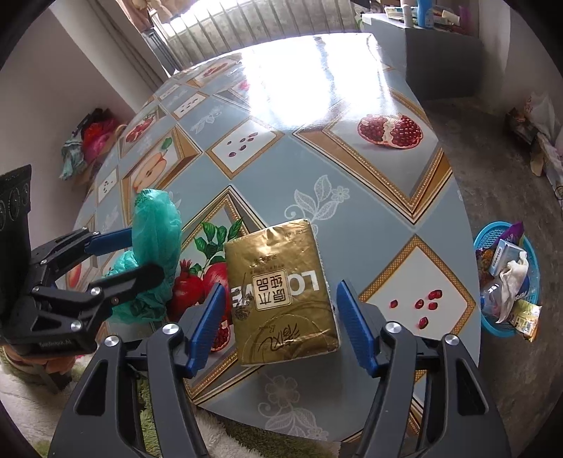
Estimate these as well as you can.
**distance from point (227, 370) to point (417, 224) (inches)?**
~6.3in

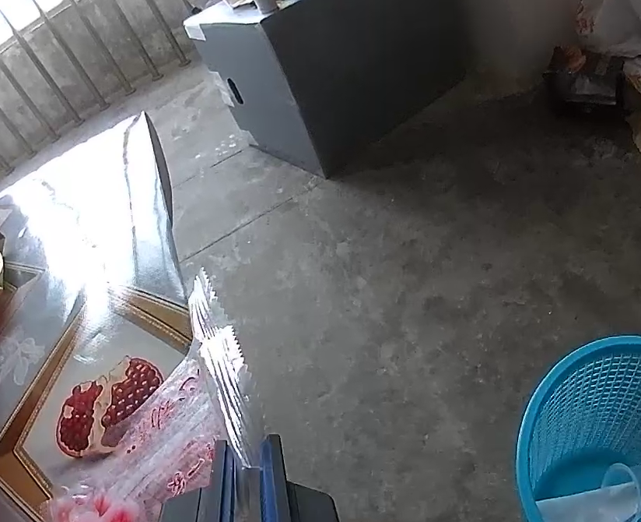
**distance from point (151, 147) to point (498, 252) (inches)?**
~25.2in

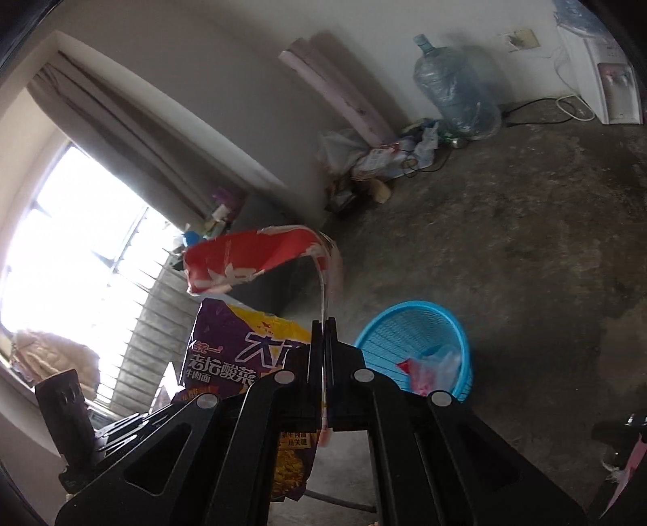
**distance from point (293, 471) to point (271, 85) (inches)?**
~63.3in

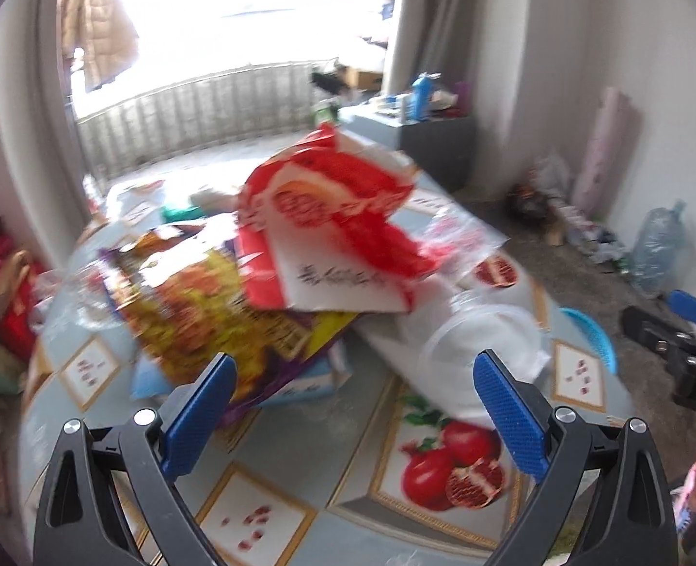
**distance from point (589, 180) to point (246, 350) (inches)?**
~66.5in

